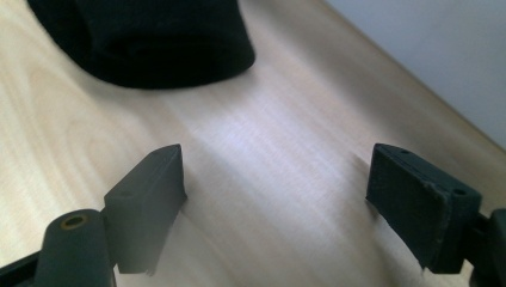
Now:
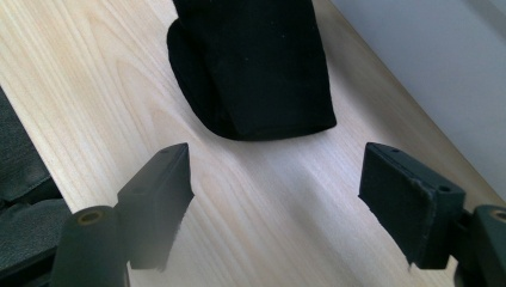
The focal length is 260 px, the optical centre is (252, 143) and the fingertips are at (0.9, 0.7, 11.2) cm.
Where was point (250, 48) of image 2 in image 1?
out of view
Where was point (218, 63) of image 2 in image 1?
out of view
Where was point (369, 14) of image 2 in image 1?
out of view
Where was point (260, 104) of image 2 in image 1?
[128, 10]
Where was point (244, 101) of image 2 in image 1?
[104, 7]
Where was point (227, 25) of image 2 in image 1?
out of view
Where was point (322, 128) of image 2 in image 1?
[241, 64]
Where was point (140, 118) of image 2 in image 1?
[13, 81]
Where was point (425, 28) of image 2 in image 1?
out of view
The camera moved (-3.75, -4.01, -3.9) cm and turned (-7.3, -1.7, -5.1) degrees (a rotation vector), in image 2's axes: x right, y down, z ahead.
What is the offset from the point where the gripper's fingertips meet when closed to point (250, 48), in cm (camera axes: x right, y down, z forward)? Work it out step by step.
In image 1: out of view, so can't triangulate
Depth by eye ≈ 12.6 cm
Right of the camera = (x - centre x) * depth / focal length = (250 - 252) * 12.6 / 260 = -0.1 cm
Down from the camera = (y - centre y) * depth / focal length = (48 - 143) * 12.6 / 260 = -4.6 cm
From the fingertips = (right, down, depth) - fingertips = (-0.1, -4.6, 12.6) - (0.9, 0.7, 11.2) = (-1.0, -5.3, 1.4) cm
Between the fingers? no
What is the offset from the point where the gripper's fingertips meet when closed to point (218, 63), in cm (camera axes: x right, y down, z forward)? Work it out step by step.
In image 1: out of view, so can't triangulate
Depth by eye ≈ 12.5 cm
Right of the camera = (x - centre x) * depth / focal length = (218 - 252) * 12.5 / 260 = -1.6 cm
Down from the camera = (y - centre y) * depth / focal length = (63 - 143) * 12.5 / 260 = -3.8 cm
From the fingertips = (right, down, depth) - fingertips = (-1.6, -3.8, 12.5) - (0.9, 0.7, 11.2) = (-2.5, -4.5, 1.3) cm
Between the fingers? no
